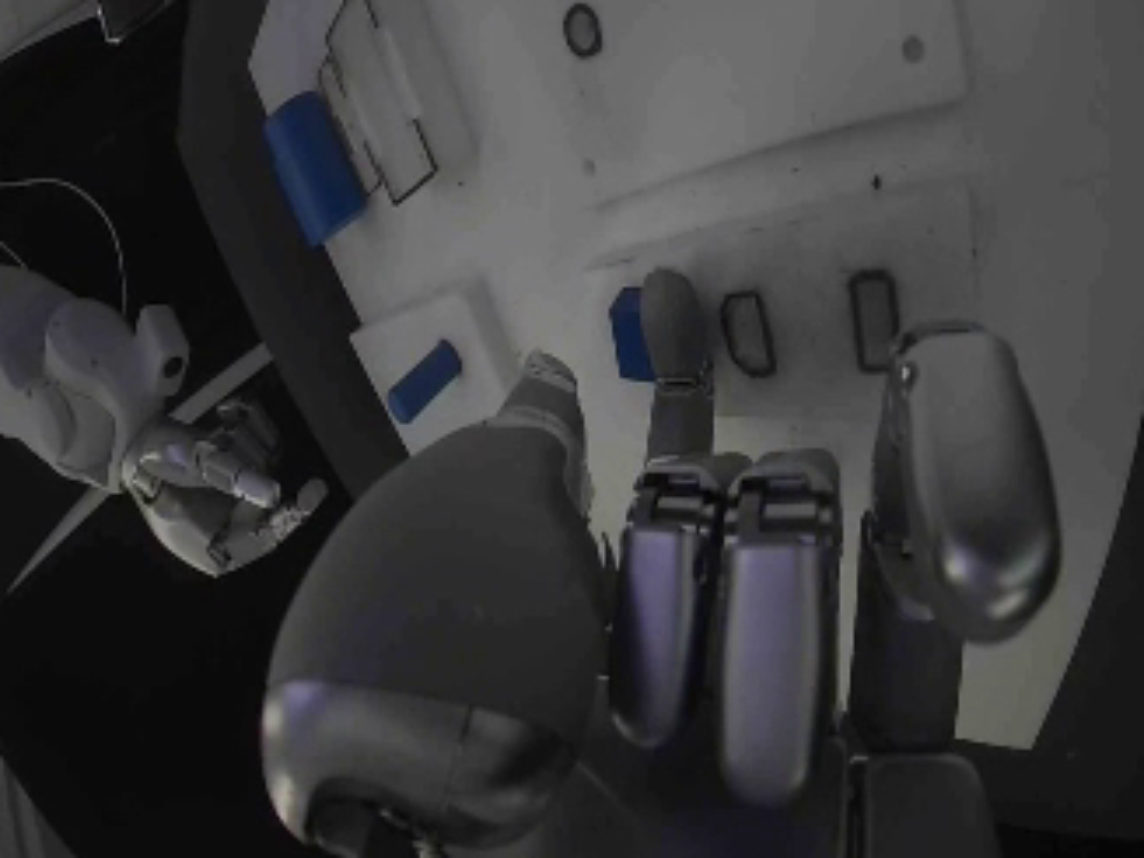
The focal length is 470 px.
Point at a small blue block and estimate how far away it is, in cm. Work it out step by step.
Pixel: (435, 369)
Endpoints: (392, 414), (454, 352)
Size in the image = √((454 - 392)² + (414 - 352)²) = 88 px
Physical size ≈ 3.8 cm
Distance = focal length · physical size / size in the image = 470 · 3.8 / 88 = 20.3 cm
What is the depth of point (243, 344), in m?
1.089
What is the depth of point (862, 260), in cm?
10.3
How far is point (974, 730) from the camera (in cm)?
16.1
